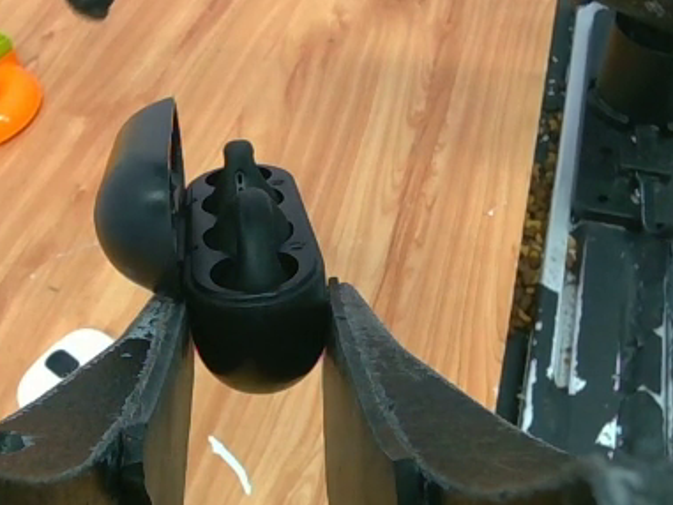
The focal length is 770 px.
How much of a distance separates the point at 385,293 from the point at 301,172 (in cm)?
10.3

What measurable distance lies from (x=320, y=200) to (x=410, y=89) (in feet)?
0.384

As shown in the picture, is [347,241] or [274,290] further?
[347,241]

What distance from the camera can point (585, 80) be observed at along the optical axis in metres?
0.511

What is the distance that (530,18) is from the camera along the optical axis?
22.12 inches

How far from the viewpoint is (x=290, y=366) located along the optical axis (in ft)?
0.417

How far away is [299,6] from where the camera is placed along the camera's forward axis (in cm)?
58.1

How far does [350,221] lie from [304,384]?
0.107 metres

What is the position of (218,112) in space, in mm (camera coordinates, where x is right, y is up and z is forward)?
(-80, 94, 504)

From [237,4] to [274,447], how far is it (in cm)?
36.7

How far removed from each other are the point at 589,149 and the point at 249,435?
261mm

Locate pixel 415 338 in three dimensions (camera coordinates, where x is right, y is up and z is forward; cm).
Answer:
(3.9, -4.2, 39.2)

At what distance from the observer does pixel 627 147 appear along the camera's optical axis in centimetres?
46.2

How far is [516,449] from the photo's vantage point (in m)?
0.077

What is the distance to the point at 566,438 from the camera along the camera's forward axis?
35.9cm

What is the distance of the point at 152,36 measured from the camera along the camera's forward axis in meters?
0.562

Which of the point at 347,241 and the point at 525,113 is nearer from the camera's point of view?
the point at 347,241

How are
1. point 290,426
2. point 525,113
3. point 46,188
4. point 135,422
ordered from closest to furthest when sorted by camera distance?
point 135,422 → point 290,426 → point 46,188 → point 525,113

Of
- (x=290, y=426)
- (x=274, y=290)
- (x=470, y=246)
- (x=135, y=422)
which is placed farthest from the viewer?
(x=470, y=246)

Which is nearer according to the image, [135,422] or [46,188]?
[135,422]

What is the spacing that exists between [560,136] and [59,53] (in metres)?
0.362

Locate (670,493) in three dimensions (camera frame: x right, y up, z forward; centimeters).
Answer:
(1.5, -1.1, 3.6)

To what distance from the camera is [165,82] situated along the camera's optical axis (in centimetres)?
52.6
